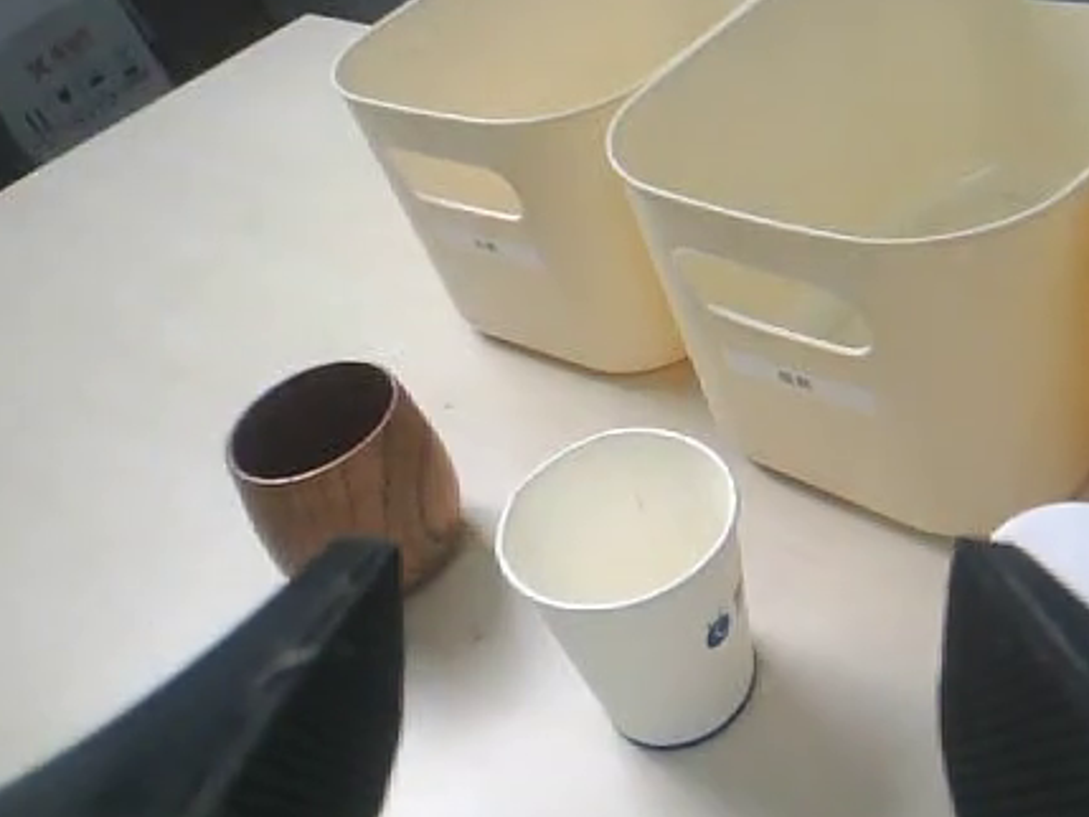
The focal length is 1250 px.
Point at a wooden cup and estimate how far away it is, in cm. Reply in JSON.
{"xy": [369, 483], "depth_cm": 44.8}
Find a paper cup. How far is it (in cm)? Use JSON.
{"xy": [618, 536], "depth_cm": 42.6}
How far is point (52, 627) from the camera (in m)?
0.528
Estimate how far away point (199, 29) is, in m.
2.043
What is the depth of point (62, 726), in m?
0.482
